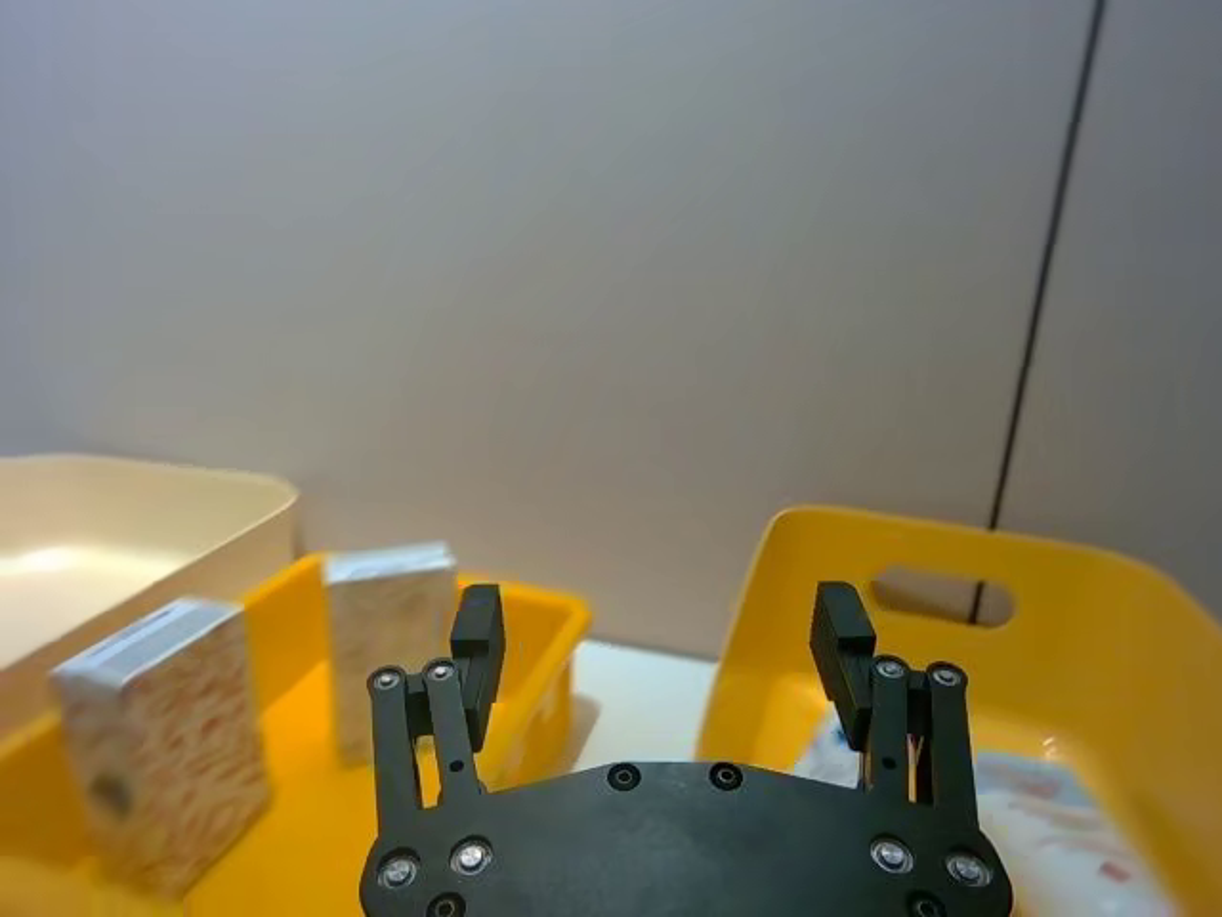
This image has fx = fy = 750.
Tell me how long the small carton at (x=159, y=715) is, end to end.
Probably 10.7 cm.
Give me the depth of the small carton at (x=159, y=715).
Close to 27.6 cm.
